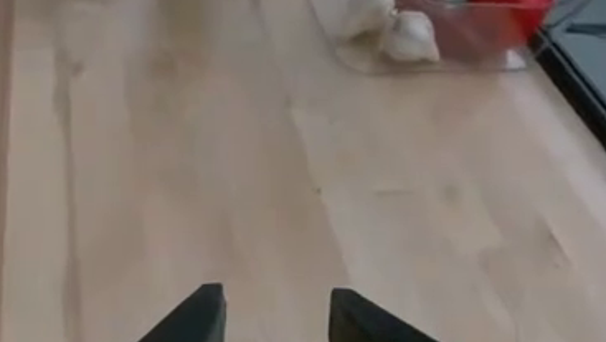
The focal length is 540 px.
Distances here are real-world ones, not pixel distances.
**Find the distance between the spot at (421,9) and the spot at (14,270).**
about 43.1cm

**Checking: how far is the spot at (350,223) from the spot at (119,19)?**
about 30.0cm

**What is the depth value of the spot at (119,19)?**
about 51.3cm

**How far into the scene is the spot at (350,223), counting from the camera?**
about 42.0cm

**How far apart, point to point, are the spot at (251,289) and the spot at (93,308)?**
about 10.6cm

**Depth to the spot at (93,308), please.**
about 32.4cm

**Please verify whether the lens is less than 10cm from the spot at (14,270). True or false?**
false

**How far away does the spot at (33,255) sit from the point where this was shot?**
about 33.6cm

